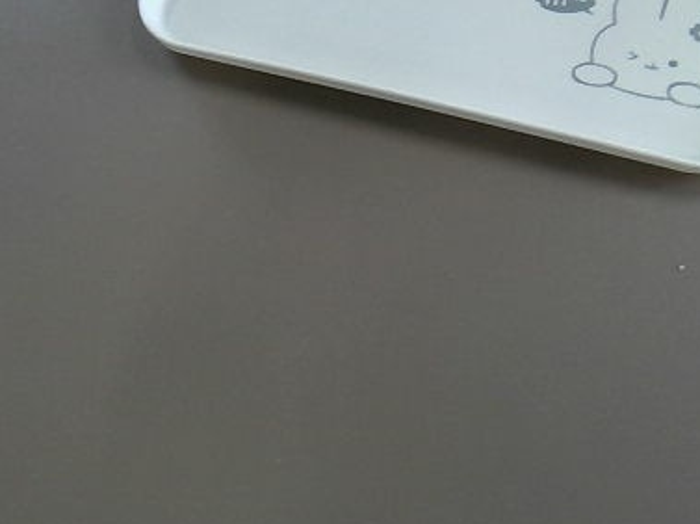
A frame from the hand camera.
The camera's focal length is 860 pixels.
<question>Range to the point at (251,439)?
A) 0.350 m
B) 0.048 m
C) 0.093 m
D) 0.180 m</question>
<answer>A) 0.350 m</answer>
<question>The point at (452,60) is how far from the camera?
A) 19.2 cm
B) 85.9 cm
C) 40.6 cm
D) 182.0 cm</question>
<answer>C) 40.6 cm</answer>
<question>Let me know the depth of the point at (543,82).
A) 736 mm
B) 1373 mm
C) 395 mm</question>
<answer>C) 395 mm</answer>
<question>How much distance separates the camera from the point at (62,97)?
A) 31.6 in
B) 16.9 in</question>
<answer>B) 16.9 in</answer>
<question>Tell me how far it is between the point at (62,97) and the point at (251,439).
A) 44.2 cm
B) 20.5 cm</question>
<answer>B) 20.5 cm</answer>
